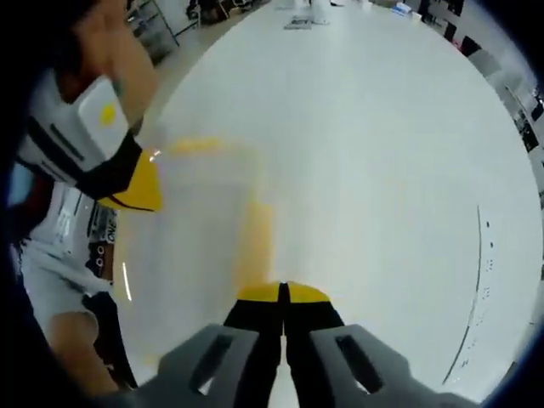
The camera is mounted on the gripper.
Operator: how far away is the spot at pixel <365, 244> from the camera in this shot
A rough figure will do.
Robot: 17 centimeters
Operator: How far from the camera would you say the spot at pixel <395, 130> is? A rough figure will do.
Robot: 20 centimeters
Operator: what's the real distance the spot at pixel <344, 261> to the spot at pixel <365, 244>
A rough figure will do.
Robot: 3 centimeters
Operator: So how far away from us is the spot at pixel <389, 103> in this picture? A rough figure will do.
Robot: 21 centimeters
